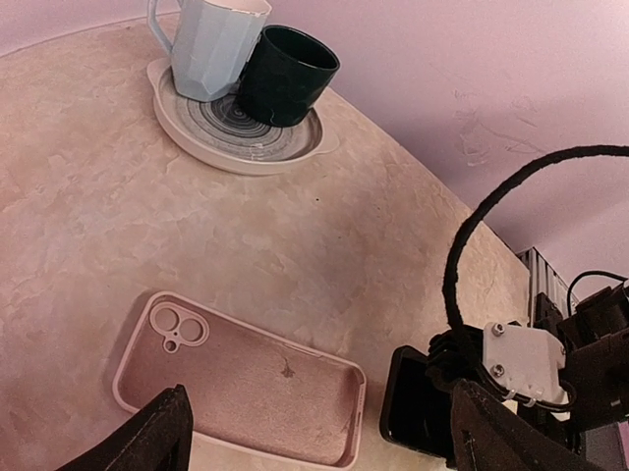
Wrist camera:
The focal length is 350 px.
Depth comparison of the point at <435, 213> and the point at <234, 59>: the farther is the point at <435, 213>.
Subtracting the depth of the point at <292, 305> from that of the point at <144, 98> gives 4.8 cm.
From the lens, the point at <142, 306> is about 20.6 cm away.
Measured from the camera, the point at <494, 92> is 45.2 cm away.
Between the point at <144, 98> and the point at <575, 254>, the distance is 71.2 cm.
